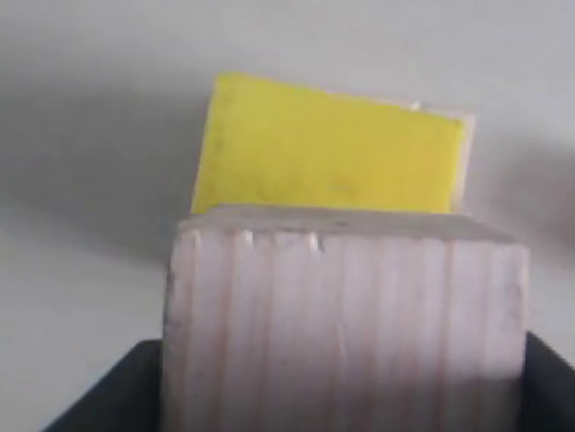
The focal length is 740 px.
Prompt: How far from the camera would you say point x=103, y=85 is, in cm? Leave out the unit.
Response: 32.1

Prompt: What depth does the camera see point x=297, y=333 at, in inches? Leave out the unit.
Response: 3.8

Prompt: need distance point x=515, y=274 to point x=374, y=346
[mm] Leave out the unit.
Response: 21

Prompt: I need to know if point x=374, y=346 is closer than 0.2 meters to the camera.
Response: Yes.

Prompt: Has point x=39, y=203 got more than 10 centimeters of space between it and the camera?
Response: Yes.

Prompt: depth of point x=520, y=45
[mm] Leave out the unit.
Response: 310

